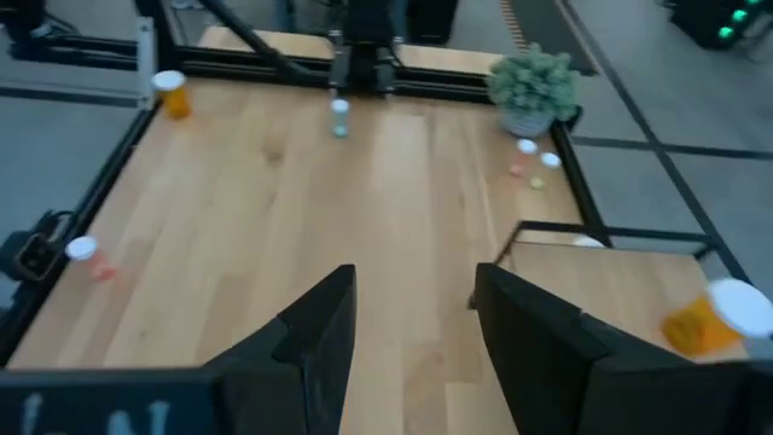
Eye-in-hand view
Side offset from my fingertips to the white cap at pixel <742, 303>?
Right by 26.5 centimeters.
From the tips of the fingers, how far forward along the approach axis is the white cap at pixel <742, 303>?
Roughly 16.1 centimeters.
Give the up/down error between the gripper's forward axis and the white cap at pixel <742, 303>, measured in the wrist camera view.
Down by 11.2 centimeters.
